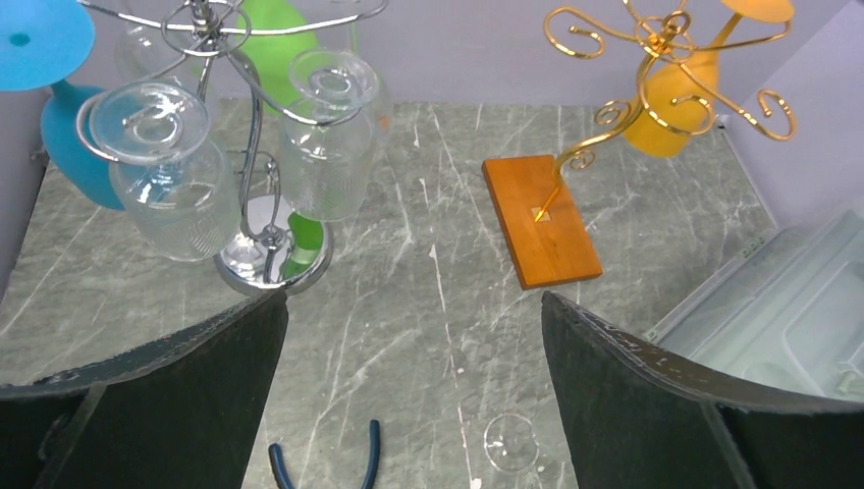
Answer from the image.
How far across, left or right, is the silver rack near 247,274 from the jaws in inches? left 8.7 inches
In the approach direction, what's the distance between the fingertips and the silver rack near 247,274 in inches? 9.0 inches
